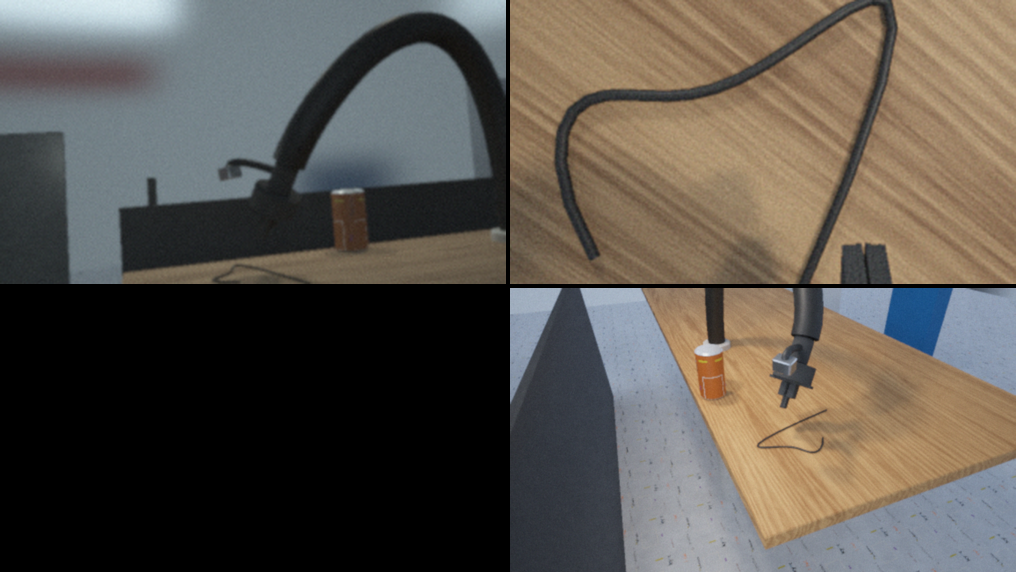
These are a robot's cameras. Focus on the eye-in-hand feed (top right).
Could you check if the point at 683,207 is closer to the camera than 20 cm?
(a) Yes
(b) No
a
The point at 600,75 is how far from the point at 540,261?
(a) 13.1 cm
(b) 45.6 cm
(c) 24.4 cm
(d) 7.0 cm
d
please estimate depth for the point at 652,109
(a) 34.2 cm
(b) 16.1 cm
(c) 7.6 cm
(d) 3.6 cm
b
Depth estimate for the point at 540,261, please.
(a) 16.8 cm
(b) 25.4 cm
a
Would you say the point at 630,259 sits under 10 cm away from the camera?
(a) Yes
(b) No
b
